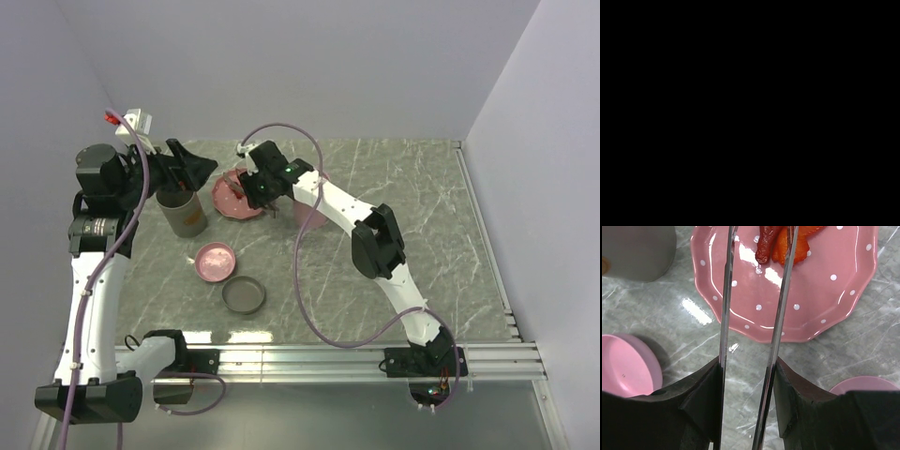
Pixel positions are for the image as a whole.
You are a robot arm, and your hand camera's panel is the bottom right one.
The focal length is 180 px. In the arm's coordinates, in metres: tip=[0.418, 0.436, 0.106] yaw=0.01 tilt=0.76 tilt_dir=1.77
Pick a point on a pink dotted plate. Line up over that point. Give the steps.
Pink dotted plate: at (821, 301)
Spot straight below the gripper: (763, 342)
Gap right in the image ≈ 0.067 m
Gap up in the image ≈ 0.050 m
Image right, in the arm's axes = (cos(yaw), sin(yaw)) = (cos(0.01), sin(0.01)) = (1.000, 0.010)
Image up, in the arm's axes = (-sin(yaw), cos(yaw)) = (-0.010, 1.000)
Move = gap right × image right + gap up × image up = 0.067 × (1.000, 0.010) + 0.050 × (-0.010, 1.000) = (0.067, 0.051) m
Target = tip + move = (0.418, 0.436) + (0.067, 0.051) = (0.485, 0.487) m
Length of the move = √(0.067² + 0.051²) = 0.084 m
Already lined up (within 0.02 m)? 0.084 ≥ 0.02, so no
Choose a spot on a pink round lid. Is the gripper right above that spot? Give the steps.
Pink round lid: at (625, 366)
Spot straight below the gripper: (763, 342)
Gap right in the image ≈ -0.204 m
Gap up in the image ≈ -0.042 m
Image right, in the arm's axes = (cos(yaw), sin(yaw)) = (cos(0.01), sin(0.01)) = (1.000, 0.010)
Image up, in the arm's axes = (-sin(yaw), cos(yaw)) = (-0.010, 1.000)
Move = gap right × image right + gap up × image up = -0.204 × (1.000, 0.010) + (-0.042) × (-0.010, 1.000) = (-0.204, -0.044) m
Target = tip + move = (0.418, 0.436) + (-0.204, -0.044) = (0.214, 0.392) m
Length of the move = √((-0.204)² + (-0.044)²) = 0.209 m
Lined up (within 0.02 m)? 0.209 ≥ 0.02, so no
